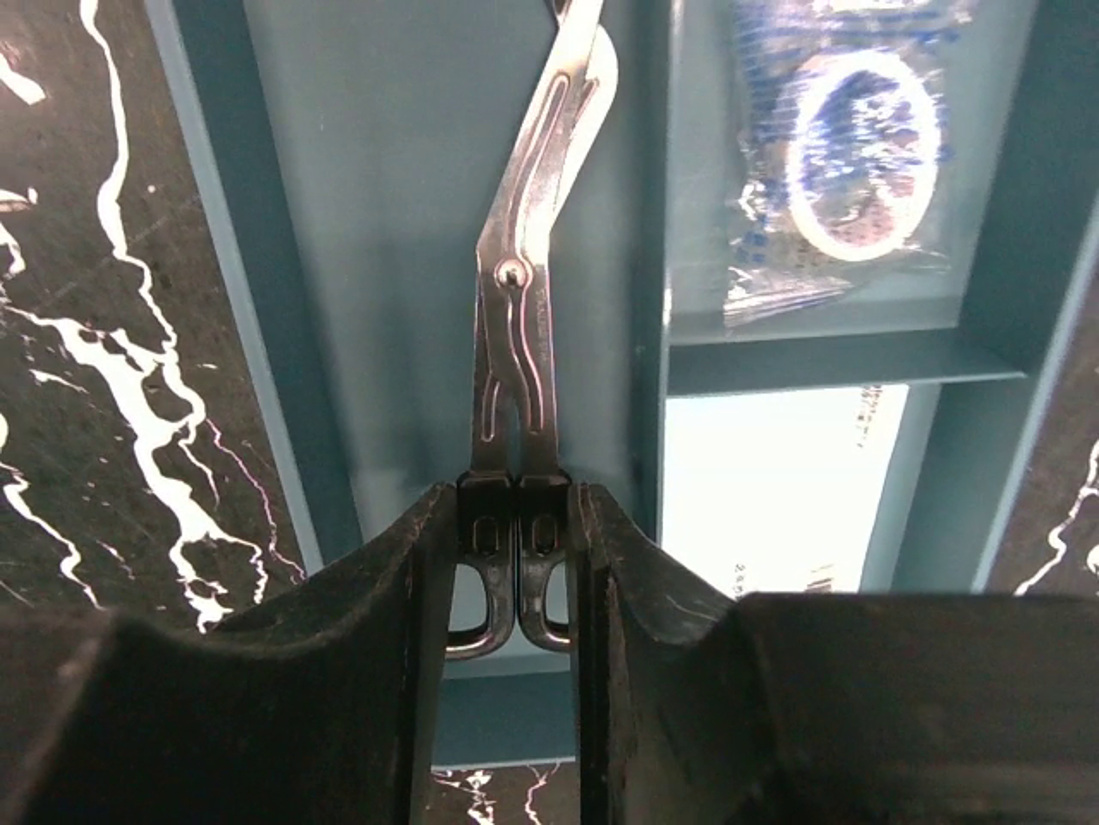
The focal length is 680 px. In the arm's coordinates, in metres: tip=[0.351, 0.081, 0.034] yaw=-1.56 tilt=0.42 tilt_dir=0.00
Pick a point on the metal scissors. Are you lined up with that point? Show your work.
Metal scissors: pixel (512, 502)
Spot straight below the gripper: (514, 495)
Offset right in the image: about 0.000 m
Offset up in the image: about 0.000 m
Image right, in the arm's axes = (cos(yaw), sin(yaw)) = (cos(-1.56), sin(-1.56)) = (0.011, -1.000)
Image up, in the arm's axes = (-sin(yaw), cos(yaw)) = (1.000, 0.011)
Move = offset right * image right + offset up * image up = 0.000 * (0.011, -1.000) + 0.000 * (1.000, 0.011) = (0.000, 0.000) m
Target = tip + move = (0.351, 0.081) + (0.000, 0.000) = (0.351, 0.081) m
Distance to move = sqrt(0.000^2 + 0.000^2) = 0.000 m
Lined up (within 0.02 m)? 0.000 < 0.02, so yes
